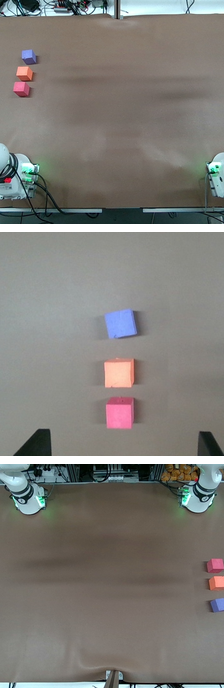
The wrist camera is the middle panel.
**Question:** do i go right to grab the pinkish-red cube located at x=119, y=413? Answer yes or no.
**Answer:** No

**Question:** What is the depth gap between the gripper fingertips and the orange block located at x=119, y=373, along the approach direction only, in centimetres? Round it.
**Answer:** Around 42 cm

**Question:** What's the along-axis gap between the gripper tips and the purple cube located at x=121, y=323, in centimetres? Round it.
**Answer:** Around 42 cm

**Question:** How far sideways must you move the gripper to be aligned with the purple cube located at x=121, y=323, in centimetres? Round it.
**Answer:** Left 3 cm

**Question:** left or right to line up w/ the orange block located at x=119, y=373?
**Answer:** Left

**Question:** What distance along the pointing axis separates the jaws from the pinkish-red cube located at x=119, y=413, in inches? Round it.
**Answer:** Around 17 in

